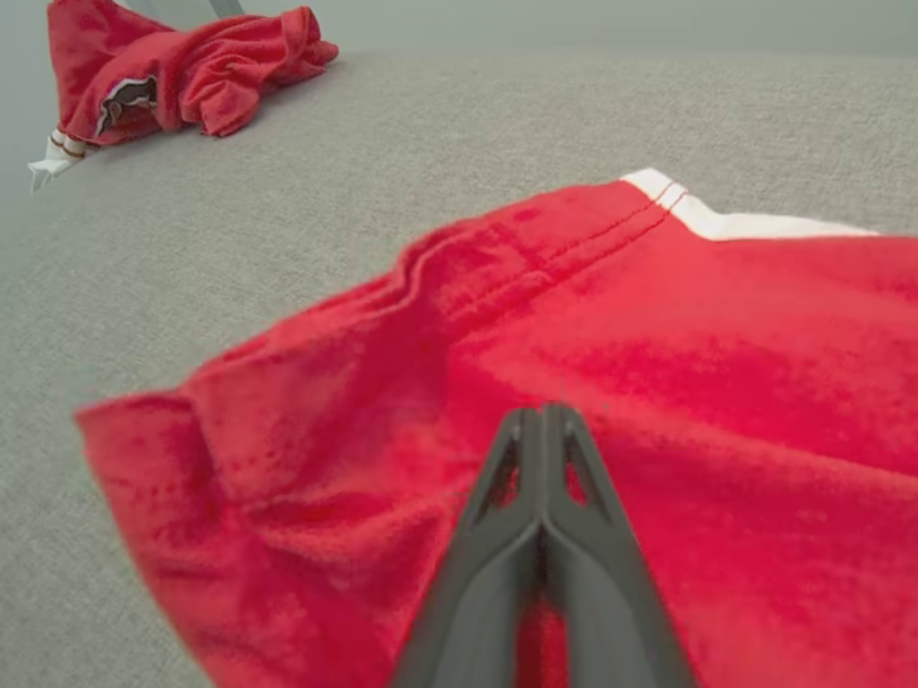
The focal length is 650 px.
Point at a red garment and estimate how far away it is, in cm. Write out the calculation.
Position in the image: (152, 77)
Edge pixels: (51, 60), (286, 85)
Apparent span = √((286 - 51)² + (85 - 60)²) = 236 px
Real span ≈ 13.6 cm
Distance = focal length × real span / apparent span = 650 × 13.6 / 236 = 37.5 cm
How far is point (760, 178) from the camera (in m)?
0.228
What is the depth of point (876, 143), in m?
0.230
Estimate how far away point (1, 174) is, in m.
0.752
